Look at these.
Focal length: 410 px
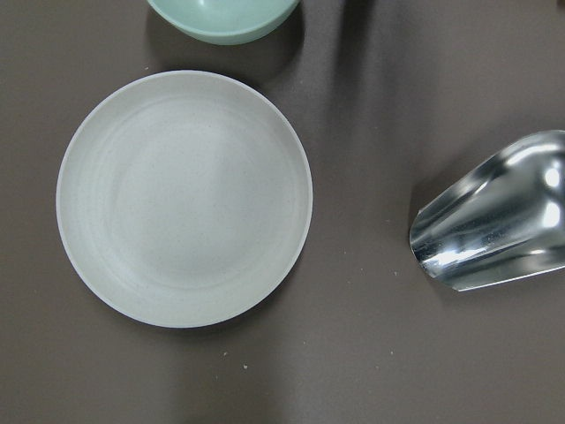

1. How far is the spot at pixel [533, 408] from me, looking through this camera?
around 32.2 cm
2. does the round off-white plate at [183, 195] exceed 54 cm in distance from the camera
no
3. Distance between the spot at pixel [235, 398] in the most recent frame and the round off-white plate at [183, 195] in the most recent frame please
around 17.1 cm
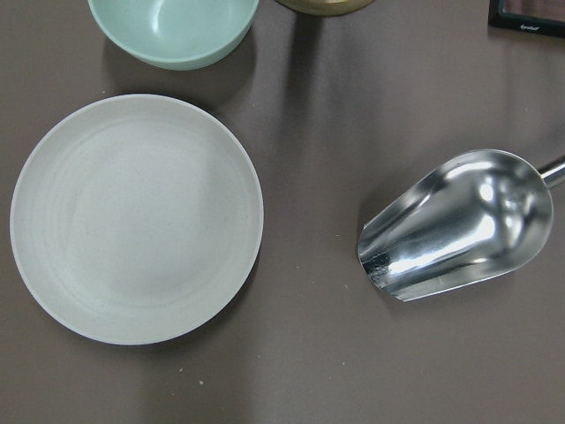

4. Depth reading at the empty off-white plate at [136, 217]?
around 34.6 cm
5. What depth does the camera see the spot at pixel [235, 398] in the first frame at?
around 33.2 cm
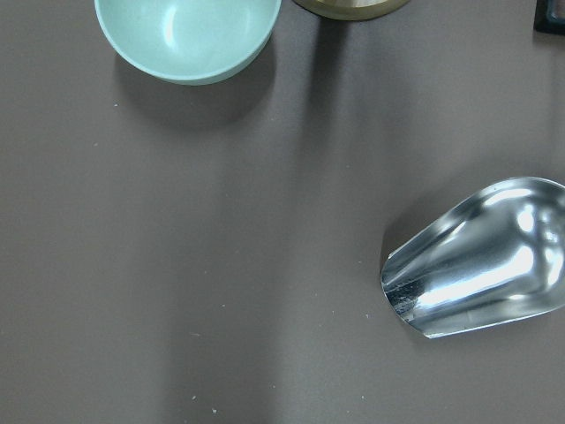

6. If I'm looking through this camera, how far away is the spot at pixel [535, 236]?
around 29.2 cm
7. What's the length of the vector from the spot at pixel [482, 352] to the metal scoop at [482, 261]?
around 7.9 cm
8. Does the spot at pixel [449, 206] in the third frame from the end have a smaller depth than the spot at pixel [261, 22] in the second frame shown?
yes
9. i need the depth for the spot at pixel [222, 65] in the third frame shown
around 33.1 cm
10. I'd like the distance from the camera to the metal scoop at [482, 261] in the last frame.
around 30.1 cm
